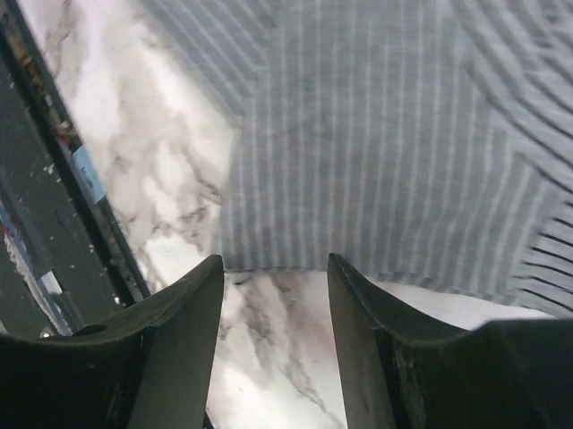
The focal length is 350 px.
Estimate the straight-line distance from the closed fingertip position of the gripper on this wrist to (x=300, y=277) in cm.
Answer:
2.8

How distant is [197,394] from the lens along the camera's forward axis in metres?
0.103

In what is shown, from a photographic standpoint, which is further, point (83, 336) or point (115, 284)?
point (115, 284)

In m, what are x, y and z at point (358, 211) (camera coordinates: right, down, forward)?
(0.030, -0.002, 0.151)

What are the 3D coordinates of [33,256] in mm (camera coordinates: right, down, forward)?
(-171, 27, 232)

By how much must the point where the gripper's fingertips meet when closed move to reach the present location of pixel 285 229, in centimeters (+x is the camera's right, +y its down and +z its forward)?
(0.4, -1.4, 1.5)

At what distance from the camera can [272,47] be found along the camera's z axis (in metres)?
0.143

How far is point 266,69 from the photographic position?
146mm

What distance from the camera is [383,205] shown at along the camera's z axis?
146mm

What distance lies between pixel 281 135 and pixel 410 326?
0.100 m

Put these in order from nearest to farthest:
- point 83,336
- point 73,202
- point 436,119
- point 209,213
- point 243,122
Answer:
1. point 83,336
2. point 436,119
3. point 243,122
4. point 209,213
5. point 73,202

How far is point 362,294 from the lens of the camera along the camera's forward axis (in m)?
0.097

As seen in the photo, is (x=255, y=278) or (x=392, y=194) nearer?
(x=392, y=194)

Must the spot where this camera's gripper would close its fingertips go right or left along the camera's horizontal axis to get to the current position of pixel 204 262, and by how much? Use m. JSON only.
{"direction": "left", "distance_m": 0.026}

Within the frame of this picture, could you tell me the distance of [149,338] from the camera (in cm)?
7.0

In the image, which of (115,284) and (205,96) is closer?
(205,96)

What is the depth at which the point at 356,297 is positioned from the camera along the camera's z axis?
95 millimetres

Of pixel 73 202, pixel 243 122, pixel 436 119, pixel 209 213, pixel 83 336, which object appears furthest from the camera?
pixel 73 202

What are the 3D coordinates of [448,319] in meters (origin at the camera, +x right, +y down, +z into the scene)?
(0.071, 0.046, 0.155)

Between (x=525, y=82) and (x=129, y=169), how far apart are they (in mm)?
180

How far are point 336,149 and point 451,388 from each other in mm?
114

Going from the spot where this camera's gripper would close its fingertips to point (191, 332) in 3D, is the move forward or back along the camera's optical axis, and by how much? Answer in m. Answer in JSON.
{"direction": "back", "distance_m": 0.052}

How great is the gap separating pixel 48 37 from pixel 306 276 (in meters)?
0.177

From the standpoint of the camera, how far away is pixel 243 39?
14.6 centimetres

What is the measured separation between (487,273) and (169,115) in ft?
0.519

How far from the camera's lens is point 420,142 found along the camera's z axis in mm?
135

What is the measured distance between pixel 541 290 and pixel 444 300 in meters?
0.036
